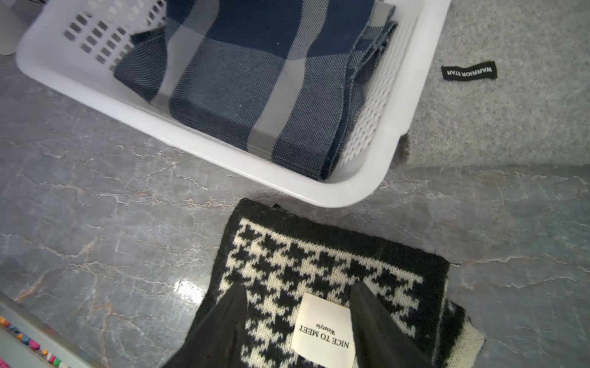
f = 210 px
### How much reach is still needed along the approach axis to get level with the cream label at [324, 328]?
37 mm.

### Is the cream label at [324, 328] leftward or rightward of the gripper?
Right.

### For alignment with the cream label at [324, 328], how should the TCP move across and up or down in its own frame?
Right 20 mm, then down 84 mm.

